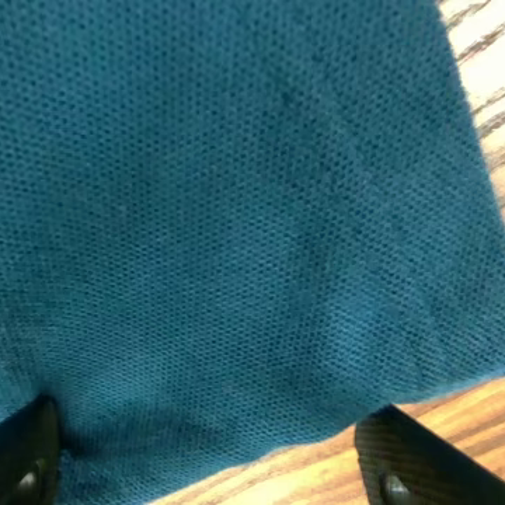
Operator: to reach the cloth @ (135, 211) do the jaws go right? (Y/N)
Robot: N
